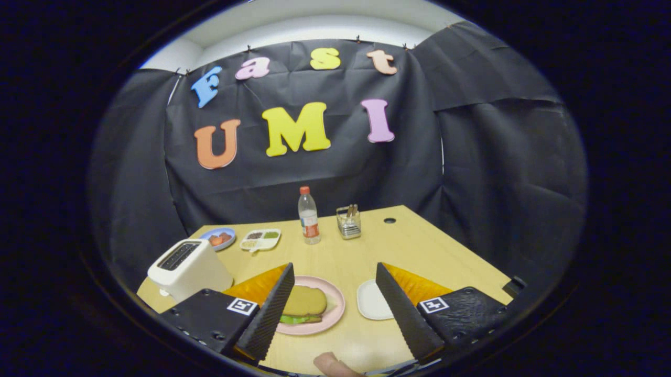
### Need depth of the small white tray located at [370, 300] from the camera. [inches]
11.6in

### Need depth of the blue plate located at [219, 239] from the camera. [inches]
22.1in

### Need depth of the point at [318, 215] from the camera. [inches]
38.9in

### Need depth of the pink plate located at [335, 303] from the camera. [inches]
11.2in

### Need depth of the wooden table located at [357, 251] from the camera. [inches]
20.8in

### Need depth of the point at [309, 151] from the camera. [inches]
35.9in

